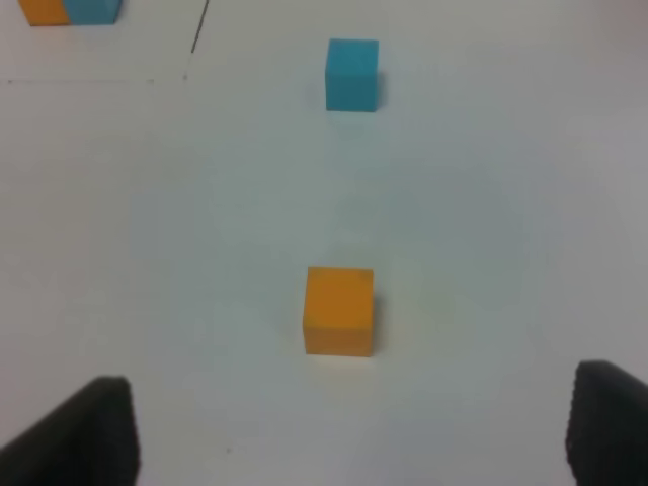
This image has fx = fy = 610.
the blue block near (x=351, y=63) or the orange block near (x=338, y=306) nearest fingertips - The orange block.
